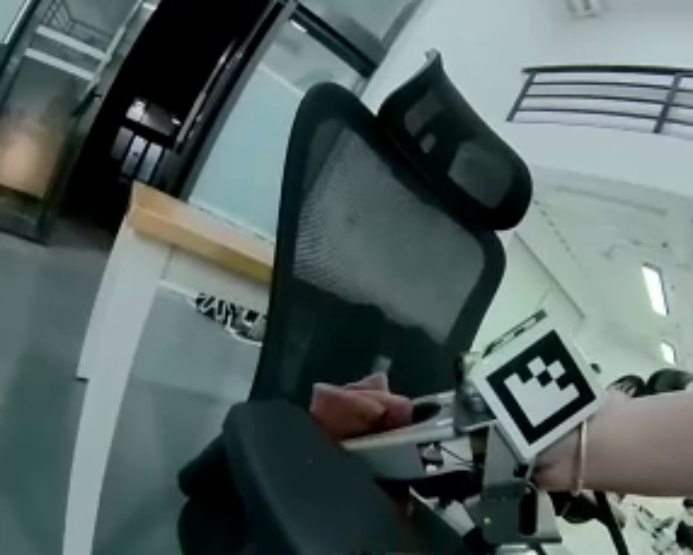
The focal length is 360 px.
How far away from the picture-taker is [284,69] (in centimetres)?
293.6

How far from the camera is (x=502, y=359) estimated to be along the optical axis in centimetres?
20.1

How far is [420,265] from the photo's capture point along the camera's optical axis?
0.583m

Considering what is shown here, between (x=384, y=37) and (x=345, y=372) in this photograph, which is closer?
(x=345, y=372)

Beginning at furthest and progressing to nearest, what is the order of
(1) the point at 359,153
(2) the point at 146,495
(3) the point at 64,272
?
(3) the point at 64,272 > (2) the point at 146,495 > (1) the point at 359,153

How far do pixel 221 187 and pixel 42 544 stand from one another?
8.936ft

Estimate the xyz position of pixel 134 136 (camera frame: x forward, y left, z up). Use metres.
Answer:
(2.589, 1.541, 1.100)

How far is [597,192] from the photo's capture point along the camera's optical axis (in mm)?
3084

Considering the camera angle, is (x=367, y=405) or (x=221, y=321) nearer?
(x=367, y=405)

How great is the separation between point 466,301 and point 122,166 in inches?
112.07

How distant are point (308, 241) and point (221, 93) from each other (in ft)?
9.186

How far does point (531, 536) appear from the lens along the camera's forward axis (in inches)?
7.73

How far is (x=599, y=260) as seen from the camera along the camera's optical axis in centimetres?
429.4

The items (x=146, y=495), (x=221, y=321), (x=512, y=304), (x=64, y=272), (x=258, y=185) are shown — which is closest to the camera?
(x=146, y=495)

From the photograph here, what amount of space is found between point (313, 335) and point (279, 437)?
10.14 inches

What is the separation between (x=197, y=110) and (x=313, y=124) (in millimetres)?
2779

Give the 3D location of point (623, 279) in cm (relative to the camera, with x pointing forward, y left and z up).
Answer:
(424.4, -364.8, 15.3)

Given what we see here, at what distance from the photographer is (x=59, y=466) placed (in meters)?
0.752

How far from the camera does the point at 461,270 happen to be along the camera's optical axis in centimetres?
65.3

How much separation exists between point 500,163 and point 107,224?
2950mm

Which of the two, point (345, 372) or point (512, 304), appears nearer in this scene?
point (345, 372)

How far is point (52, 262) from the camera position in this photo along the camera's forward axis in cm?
211.6

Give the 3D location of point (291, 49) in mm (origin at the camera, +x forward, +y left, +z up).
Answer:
(2927, 440, 1866)
